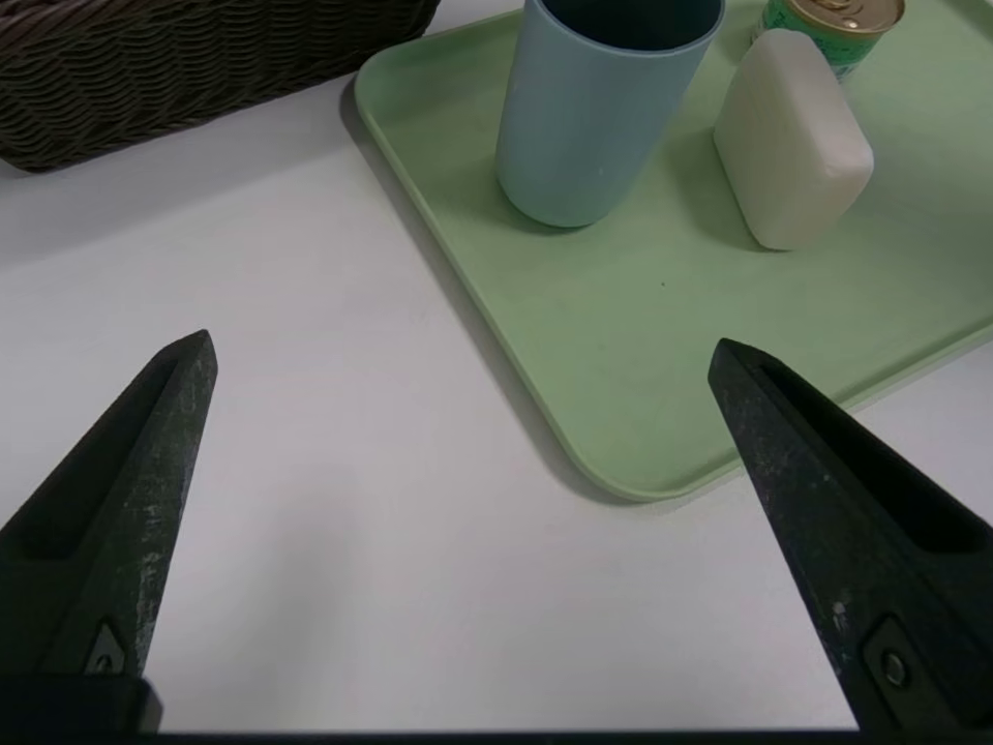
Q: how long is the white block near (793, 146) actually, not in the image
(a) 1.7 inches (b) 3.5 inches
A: (b) 3.5 inches
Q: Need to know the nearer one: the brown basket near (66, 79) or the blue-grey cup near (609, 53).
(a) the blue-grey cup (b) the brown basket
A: (a) the blue-grey cup
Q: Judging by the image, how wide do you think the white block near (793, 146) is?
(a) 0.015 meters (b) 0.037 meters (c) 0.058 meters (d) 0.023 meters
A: (c) 0.058 meters
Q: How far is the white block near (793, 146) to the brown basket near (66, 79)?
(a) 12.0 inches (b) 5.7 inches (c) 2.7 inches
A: (a) 12.0 inches
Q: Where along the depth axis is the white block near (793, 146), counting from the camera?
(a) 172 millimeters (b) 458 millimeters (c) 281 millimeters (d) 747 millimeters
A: (c) 281 millimeters
